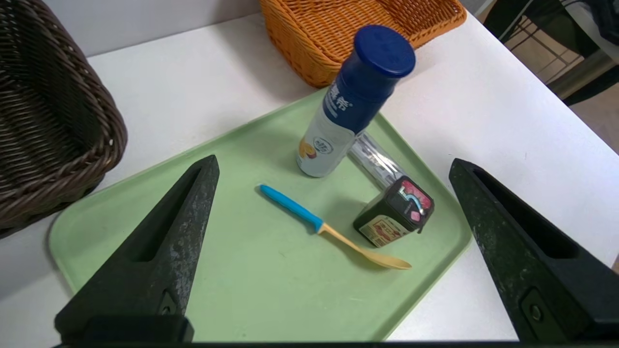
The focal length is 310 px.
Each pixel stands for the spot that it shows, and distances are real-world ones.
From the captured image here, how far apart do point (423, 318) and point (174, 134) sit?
334mm

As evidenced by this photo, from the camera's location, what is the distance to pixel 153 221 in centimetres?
8.5

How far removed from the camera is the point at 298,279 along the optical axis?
30.9cm

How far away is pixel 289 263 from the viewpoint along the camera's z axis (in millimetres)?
313

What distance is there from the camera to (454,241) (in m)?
0.38

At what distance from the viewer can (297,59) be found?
0.40 metres

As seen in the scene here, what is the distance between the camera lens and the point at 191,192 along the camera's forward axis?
97 millimetres

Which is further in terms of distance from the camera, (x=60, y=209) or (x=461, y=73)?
(x=461, y=73)

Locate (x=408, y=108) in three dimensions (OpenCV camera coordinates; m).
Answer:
(0.148, -0.100, 0.462)

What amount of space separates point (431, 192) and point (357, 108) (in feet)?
0.68

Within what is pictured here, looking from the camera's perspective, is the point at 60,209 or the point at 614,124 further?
the point at 614,124

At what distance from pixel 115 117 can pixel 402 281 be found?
0.31 metres

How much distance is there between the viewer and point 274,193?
0.33 m

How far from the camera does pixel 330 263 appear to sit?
0.32 metres

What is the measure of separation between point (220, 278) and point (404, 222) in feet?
0.58

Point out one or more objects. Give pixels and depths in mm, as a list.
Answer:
- brown basket (53, 125): 298 mm

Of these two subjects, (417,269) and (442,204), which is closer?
(417,269)

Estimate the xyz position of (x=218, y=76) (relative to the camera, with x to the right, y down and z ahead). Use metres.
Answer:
(-0.114, -0.126, 0.393)
